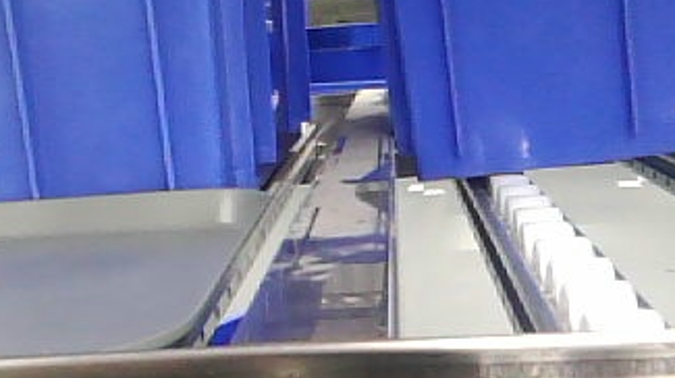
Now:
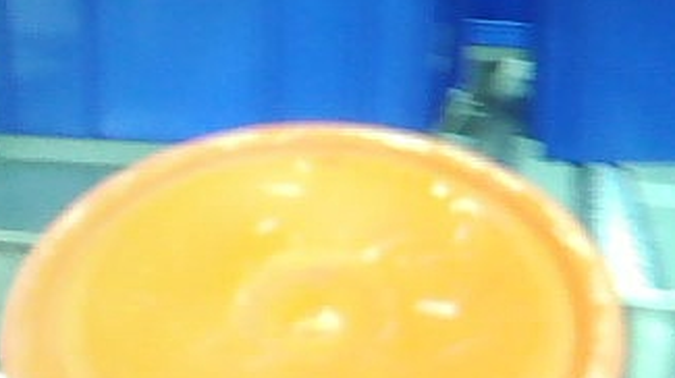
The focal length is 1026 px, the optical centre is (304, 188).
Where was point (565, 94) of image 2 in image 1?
[431, 88]
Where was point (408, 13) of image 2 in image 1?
out of view
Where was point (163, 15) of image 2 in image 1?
out of view
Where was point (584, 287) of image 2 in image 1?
moved
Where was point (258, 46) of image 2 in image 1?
out of view
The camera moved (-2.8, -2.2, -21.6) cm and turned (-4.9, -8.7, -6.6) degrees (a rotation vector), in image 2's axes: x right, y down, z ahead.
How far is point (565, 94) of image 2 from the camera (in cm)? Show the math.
Match in image 1: (431, 88)
Lens distortion: small
Corrected for the turn = (431, 88) rotated by (4.9, 8.7, 6.6) degrees = (612, 19)
Shift in y = 19 - 94 = -75 px
Pixels from centre = 19 - 188 = -169 px
Depth = (focal length * move down - pixels from centre * move ahead) / shift = (1026 * (-2.2) - (-169) * (-21.6)) / (-75) = (-2257.2 - 3650.4) / (-75) = -5907.6 / (-75) = 78.8 cm
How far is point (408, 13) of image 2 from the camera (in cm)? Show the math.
Match in image 1: out of view, so can't triangulate
Estimated depth ≈ 68.0 cm
